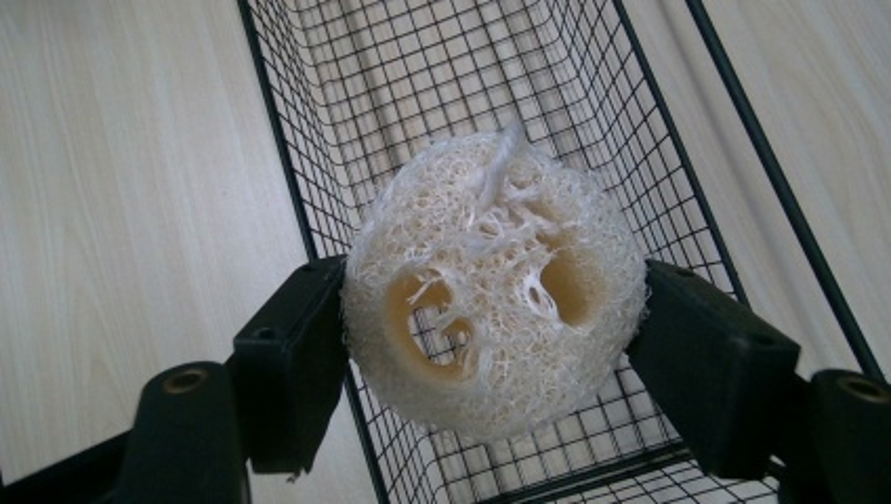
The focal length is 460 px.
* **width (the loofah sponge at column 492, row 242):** 5 cm
